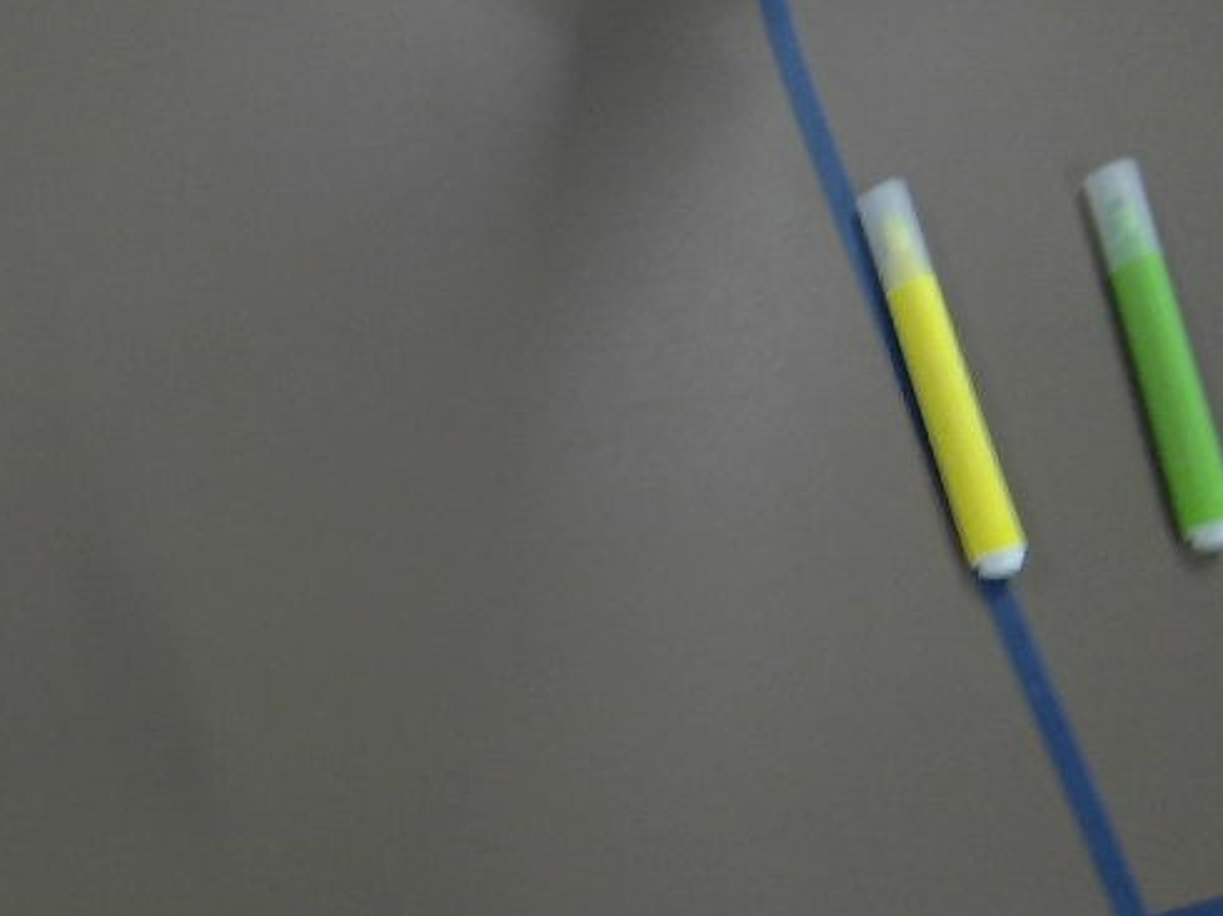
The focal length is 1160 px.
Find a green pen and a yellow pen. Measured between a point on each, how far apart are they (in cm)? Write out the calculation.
Green pen: at (1194, 467), depth ≈ 35.5 cm
Yellow pen: at (944, 393), depth ≈ 35.8 cm
Gap across the image ≈ 7.9 cm
Depth gap = 35.8 − 35.5 = 0.3 cm
Distance = √(gap across the image² + depth gap²) = √(7.9² + 0.3²) = 7.9 cm
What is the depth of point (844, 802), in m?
0.335
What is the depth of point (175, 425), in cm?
35.4
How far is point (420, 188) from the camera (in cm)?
37.7
